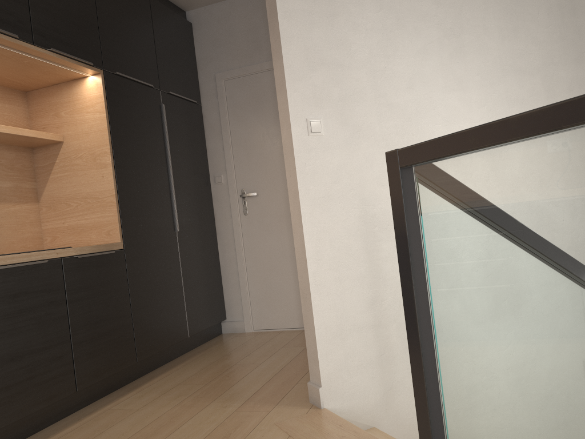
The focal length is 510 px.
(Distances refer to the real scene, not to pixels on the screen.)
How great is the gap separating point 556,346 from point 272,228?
10.3 ft

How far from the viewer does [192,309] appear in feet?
12.2

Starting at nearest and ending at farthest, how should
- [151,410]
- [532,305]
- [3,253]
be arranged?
[532,305], [151,410], [3,253]

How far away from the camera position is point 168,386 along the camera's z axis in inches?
114

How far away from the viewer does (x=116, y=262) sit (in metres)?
2.98

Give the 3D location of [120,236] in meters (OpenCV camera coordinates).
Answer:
(-1.04, 0.10, 3.05)

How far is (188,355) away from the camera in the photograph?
358cm

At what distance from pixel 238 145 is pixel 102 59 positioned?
1311 millimetres

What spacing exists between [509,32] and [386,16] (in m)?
0.87

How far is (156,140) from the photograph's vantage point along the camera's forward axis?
3522mm

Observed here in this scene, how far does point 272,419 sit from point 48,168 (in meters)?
2.13

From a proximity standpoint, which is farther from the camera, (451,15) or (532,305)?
(451,15)

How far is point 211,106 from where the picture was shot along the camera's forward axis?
418 cm

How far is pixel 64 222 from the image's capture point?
10.4 feet

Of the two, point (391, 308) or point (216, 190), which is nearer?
point (391, 308)

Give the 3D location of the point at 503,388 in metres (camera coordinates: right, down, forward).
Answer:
(0.46, 0.37, 1.11)

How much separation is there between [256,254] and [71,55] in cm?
198

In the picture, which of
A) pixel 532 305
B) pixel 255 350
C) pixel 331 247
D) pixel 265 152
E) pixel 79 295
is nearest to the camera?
pixel 532 305

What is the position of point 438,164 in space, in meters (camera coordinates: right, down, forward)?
(0.35, -0.13, 1.22)

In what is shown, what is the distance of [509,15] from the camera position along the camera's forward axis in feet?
9.62

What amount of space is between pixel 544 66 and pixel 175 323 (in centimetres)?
287

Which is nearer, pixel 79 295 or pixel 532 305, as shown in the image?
pixel 532 305

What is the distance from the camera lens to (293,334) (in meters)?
3.85
